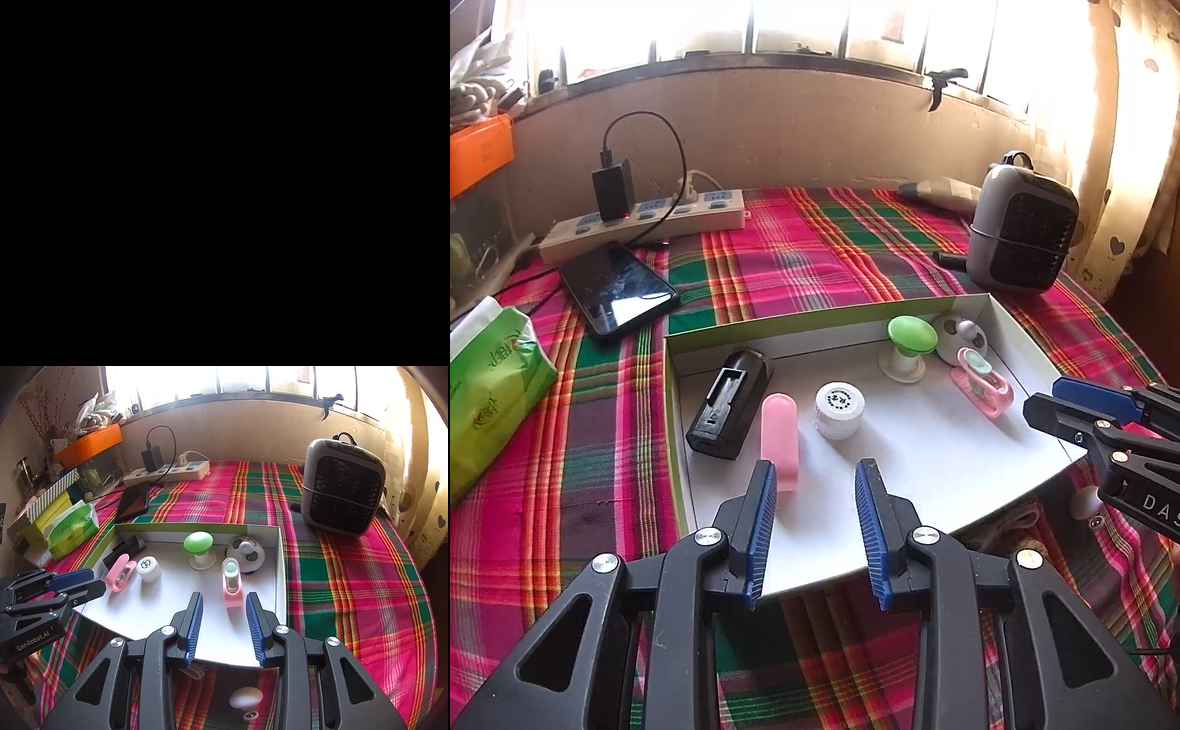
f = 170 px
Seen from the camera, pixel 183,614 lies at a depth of 9.1 cm.
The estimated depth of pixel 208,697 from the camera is 10.8 cm.
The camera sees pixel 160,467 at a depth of 41.5 cm.
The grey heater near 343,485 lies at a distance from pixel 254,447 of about 36.5 cm.
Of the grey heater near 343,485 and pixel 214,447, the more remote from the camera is pixel 214,447.
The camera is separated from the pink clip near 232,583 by 16.0 cm.
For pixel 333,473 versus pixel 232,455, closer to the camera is pixel 333,473.
